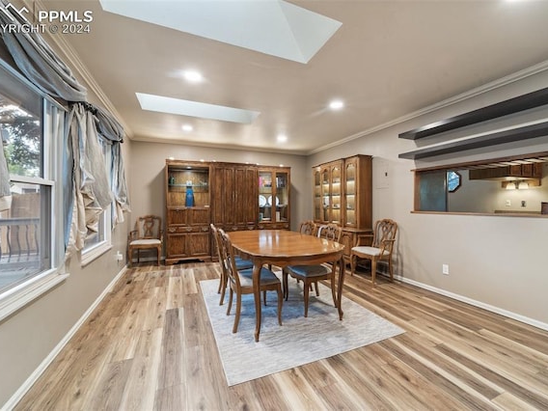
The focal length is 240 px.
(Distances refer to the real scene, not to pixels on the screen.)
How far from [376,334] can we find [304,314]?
0.75 m

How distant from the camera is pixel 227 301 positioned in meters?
3.03

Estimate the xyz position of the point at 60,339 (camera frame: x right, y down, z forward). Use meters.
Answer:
(-1.70, 1.07, 1.99)

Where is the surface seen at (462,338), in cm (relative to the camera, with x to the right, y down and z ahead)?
(169, 119, 212)

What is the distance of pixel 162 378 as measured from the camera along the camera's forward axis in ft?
5.53

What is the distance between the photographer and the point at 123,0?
172cm

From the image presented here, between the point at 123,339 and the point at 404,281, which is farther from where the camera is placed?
the point at 404,281

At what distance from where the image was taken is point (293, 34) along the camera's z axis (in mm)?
2130

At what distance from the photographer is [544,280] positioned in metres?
2.26

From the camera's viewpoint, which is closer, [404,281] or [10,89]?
[10,89]

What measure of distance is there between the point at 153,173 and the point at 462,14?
17.1 ft

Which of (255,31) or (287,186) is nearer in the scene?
(255,31)

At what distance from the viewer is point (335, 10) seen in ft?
5.32

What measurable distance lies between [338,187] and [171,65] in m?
3.41

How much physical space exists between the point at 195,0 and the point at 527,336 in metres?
3.95

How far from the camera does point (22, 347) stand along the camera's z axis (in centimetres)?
154

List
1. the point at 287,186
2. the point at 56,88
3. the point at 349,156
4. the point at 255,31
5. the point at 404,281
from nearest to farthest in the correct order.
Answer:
1. the point at 56,88
2. the point at 255,31
3. the point at 404,281
4. the point at 349,156
5. the point at 287,186

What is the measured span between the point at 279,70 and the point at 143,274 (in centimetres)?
378

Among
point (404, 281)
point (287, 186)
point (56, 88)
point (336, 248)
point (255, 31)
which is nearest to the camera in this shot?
point (56, 88)

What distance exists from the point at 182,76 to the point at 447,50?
2492mm

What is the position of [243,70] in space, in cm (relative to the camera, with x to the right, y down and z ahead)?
(-30, -133, 241)

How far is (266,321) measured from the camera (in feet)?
8.21

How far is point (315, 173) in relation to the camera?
549 centimetres
